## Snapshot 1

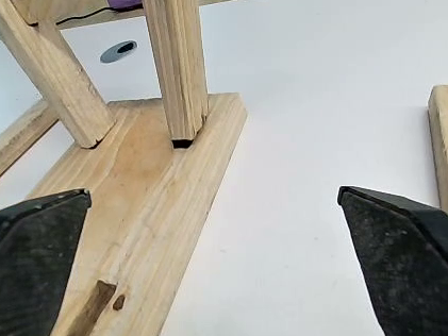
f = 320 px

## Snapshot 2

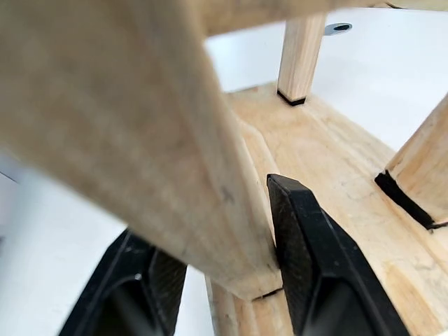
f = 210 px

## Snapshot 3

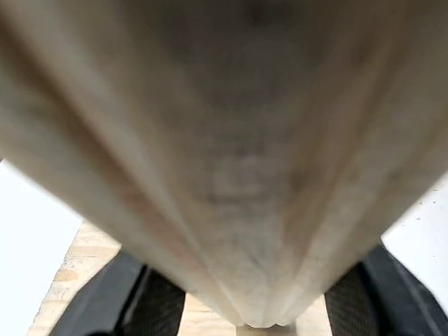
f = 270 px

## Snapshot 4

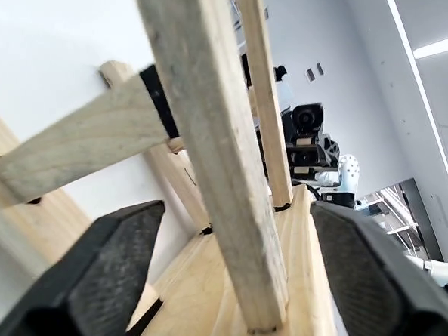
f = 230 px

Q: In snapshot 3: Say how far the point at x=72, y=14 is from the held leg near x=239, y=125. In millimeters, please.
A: They're about 26 mm apart.
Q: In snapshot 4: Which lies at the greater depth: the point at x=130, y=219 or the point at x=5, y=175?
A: It's the point at x=5, y=175.
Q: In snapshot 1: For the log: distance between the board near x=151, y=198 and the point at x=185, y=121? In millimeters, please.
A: My estimate is 57 mm.
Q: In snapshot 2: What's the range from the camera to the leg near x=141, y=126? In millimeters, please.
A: It's 40 mm away.
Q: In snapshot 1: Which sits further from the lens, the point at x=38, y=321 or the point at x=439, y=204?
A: Probably the point at x=439, y=204.
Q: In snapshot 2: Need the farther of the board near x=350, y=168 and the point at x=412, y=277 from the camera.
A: The board near x=350, y=168 is deeper.
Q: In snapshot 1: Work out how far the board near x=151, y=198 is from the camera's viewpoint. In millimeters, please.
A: Somewhere near 203 mm.
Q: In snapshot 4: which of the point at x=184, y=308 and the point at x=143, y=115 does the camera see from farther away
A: The point at x=184, y=308.
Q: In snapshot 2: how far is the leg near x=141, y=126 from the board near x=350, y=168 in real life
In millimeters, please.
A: roughly 162 mm
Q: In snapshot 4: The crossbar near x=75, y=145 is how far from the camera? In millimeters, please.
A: 102 mm from the camera.
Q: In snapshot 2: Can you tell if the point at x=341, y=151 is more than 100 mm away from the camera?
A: Yes.
